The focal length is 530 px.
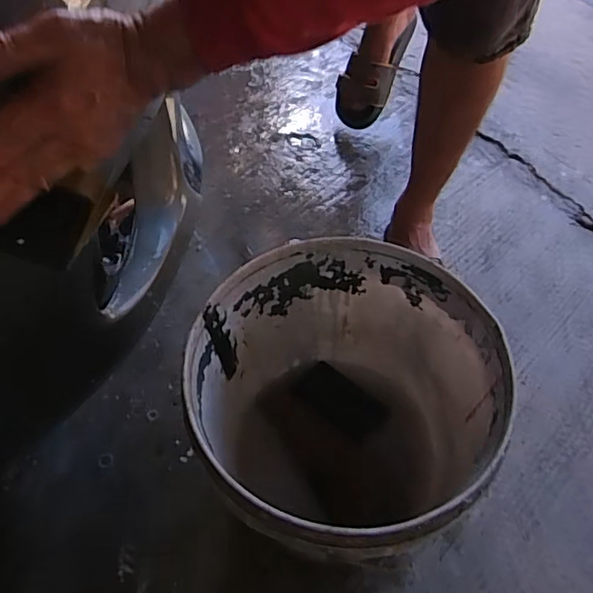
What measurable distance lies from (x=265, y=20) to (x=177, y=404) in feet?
1.936

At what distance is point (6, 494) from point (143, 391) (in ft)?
0.714

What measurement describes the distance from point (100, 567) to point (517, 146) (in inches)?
41.27

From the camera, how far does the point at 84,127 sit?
354 mm

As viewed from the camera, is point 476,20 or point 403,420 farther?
point 403,420

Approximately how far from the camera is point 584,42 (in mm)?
1641

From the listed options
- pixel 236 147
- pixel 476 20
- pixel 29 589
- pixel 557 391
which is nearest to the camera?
pixel 476 20

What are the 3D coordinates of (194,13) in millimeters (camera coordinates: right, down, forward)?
(-69, -190, 358)

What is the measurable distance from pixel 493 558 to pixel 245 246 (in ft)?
2.048

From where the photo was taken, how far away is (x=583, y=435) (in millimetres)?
773

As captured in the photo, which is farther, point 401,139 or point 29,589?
point 401,139

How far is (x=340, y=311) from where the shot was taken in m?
0.668

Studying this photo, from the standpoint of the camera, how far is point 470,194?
103.8 centimetres

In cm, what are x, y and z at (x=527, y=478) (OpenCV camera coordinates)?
(32.1, 25.3, 73.8)

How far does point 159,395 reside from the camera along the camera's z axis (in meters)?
0.805

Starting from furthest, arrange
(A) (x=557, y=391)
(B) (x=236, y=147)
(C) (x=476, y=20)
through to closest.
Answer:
(B) (x=236, y=147) → (A) (x=557, y=391) → (C) (x=476, y=20)

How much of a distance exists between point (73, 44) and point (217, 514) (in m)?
0.599

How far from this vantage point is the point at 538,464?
74.8 cm

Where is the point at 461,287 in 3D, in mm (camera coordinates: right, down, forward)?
(168, -9, 542)

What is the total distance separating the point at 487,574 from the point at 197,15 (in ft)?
2.294

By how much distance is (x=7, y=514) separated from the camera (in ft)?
2.251

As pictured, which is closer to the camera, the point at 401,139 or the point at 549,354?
the point at 549,354

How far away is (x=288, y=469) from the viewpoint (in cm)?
67.7
